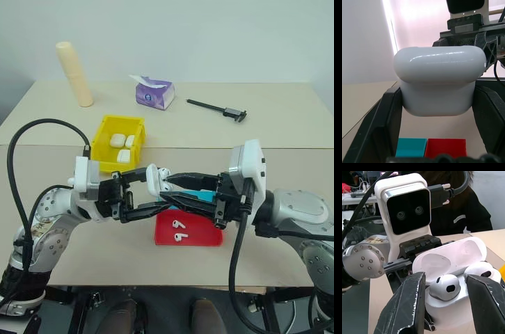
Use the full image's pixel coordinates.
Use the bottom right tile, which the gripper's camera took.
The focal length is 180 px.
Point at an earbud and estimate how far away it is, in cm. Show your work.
Location: (444, 287)
Opposite edges: (435, 298), (457, 277)
Span in pixels = sqrt((457 - 435)^2 + (298 - 277)^2) = 30 px
Physical span: about 1.8 cm
Depth = focal length * physical span / span in pixels = 180 * 1.8 / 30 = 10.8 cm
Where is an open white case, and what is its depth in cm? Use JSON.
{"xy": [450, 314], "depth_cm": 11.1}
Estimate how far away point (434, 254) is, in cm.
11.8
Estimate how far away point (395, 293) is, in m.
0.07
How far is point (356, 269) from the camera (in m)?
0.26
